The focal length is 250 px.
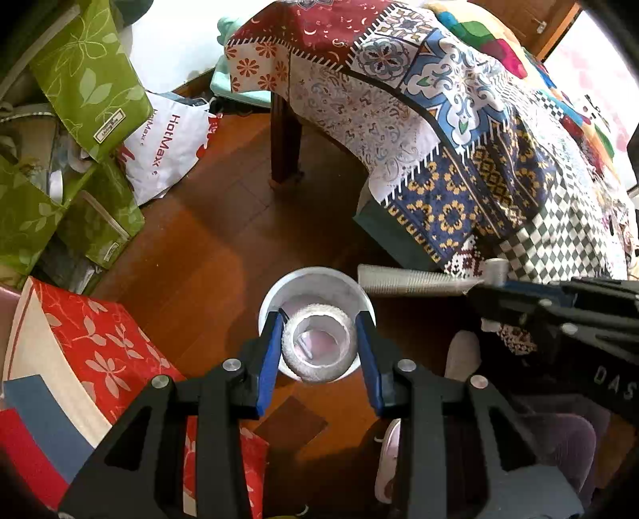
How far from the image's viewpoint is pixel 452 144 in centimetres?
21.6

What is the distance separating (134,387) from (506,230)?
0.586m

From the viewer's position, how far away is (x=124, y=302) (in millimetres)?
484

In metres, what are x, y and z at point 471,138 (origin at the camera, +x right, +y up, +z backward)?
(0.169, 0.133, -0.214)

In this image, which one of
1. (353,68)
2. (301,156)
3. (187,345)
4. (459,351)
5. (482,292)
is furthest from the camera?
(301,156)

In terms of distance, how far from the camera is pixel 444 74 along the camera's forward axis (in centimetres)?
17.3

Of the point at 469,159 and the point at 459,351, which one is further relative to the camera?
the point at 459,351

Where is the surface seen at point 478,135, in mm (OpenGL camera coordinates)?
(179, 138, -211)

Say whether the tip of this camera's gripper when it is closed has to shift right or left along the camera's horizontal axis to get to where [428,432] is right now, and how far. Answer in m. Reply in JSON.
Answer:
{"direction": "right", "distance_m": 0.028}

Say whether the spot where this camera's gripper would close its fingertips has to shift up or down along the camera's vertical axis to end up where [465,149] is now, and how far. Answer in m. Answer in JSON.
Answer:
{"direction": "up", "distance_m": 0.156}

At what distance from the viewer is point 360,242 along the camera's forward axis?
2.095 feet

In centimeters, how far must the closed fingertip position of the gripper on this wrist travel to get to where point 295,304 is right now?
40.9

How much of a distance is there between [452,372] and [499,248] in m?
0.425

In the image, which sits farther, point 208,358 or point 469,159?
point 208,358

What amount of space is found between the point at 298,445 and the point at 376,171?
1.963 ft

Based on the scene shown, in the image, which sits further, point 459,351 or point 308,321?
point 459,351

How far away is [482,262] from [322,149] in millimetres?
592

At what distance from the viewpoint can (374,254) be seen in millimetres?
635

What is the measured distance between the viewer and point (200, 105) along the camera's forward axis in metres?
0.631

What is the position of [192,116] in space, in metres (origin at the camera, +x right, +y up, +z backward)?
(-0.341, 0.377, -0.511)

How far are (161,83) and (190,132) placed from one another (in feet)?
1.116

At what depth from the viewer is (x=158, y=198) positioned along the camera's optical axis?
1.906 feet

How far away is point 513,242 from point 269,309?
0.371 m

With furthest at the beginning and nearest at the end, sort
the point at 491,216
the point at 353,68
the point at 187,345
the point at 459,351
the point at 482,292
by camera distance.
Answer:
1. the point at 459,351
2. the point at 187,345
3. the point at 491,216
4. the point at 353,68
5. the point at 482,292

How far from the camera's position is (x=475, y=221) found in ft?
0.882

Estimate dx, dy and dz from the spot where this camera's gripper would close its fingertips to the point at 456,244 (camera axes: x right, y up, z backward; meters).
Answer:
(0.176, 0.051, -0.153)

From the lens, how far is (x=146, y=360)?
1.223ft
